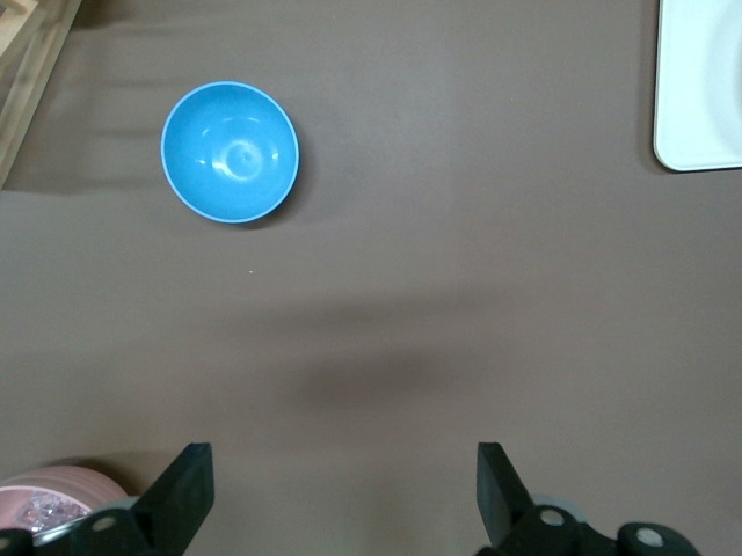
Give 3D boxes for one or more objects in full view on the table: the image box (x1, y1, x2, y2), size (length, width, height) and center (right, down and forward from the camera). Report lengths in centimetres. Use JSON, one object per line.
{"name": "blue bowl", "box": [161, 81, 299, 224], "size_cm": [13.3, 12.9, 4.7], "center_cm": [-14.1, -12.7, 46.9]}

